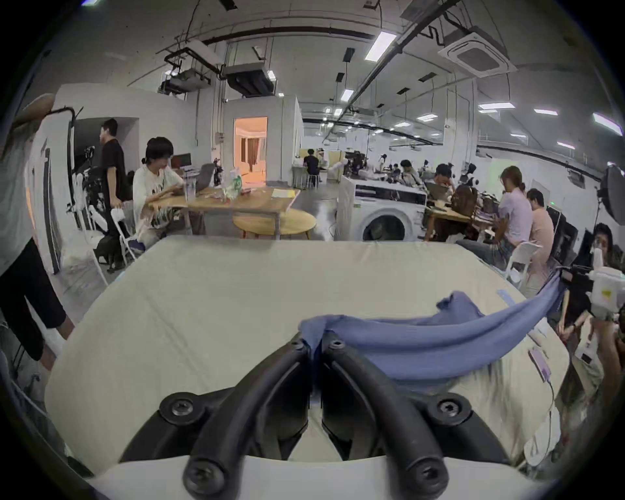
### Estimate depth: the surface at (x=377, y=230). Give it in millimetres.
1361 millimetres.

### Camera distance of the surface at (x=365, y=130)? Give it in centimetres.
614.6 centimetres.

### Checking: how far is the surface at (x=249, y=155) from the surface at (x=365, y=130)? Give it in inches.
177.1 inches.

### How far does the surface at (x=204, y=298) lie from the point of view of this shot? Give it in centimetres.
50.8 centimetres.

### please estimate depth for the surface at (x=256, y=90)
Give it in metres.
3.954 metres.

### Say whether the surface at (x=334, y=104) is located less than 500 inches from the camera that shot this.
Yep.

